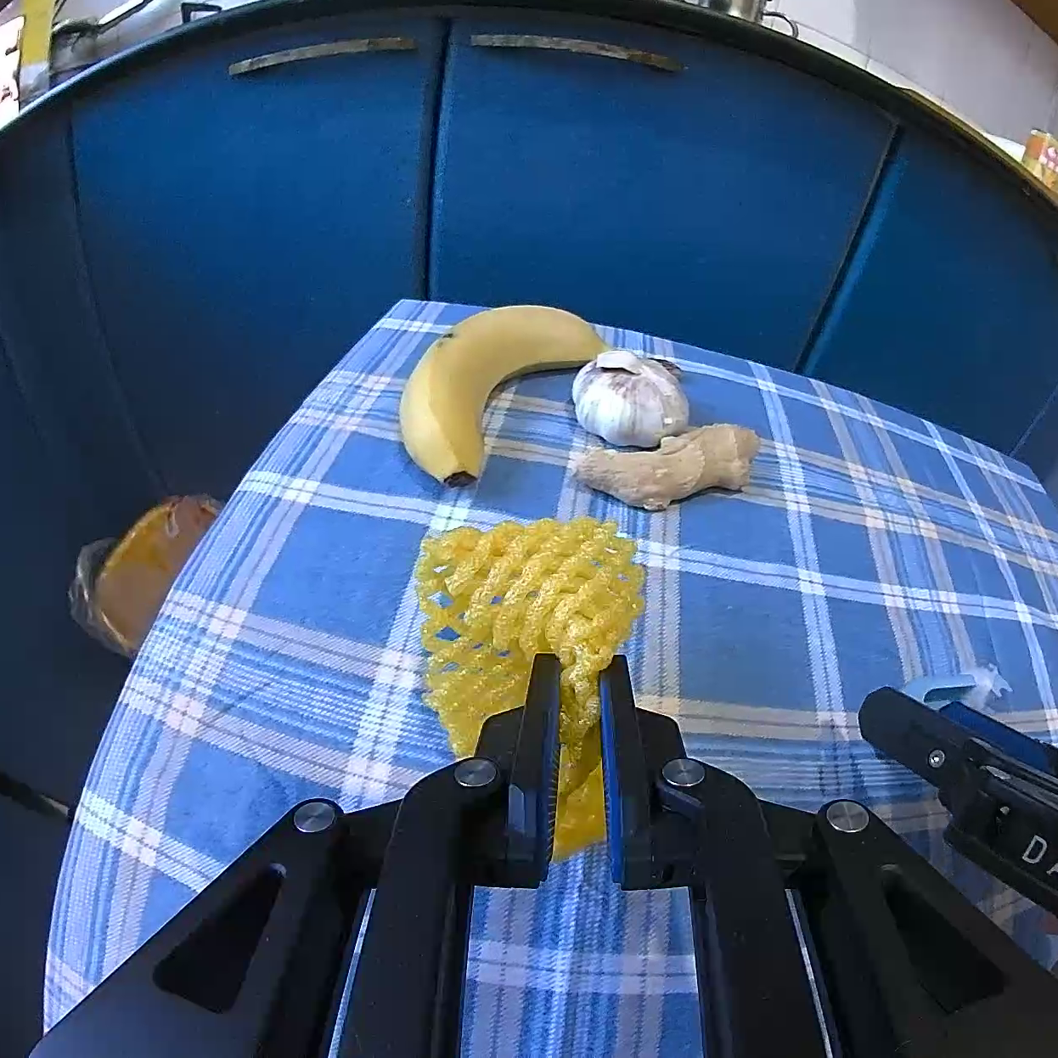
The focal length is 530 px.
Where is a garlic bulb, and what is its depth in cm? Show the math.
Pixel: (631, 400)
Edges: (573, 398), (685, 398)
Apparent size = 685 - 573 = 112 px
Physical size ≈ 5.2 cm
Depth = focal length * physical size / apparent size = 530 * 5.2 / 112 = 24.6 cm
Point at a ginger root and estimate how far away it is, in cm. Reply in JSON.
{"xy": [702, 458], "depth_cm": 22.2}
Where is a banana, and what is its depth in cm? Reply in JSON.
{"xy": [503, 343], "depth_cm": 24.5}
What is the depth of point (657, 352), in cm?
31.2
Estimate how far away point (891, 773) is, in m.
0.16
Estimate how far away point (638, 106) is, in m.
0.30
